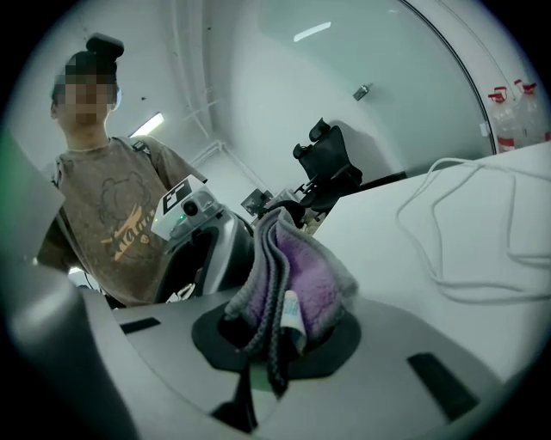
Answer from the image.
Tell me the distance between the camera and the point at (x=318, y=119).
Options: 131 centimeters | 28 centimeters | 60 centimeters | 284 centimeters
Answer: 131 centimeters
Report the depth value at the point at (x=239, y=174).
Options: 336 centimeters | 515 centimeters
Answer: 336 centimeters
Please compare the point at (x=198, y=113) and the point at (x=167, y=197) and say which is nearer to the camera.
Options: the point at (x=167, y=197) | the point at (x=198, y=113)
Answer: the point at (x=167, y=197)
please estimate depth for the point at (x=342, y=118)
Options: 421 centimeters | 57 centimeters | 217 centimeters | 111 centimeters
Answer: 111 centimeters
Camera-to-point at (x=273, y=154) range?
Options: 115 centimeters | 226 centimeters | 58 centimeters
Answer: 226 centimeters
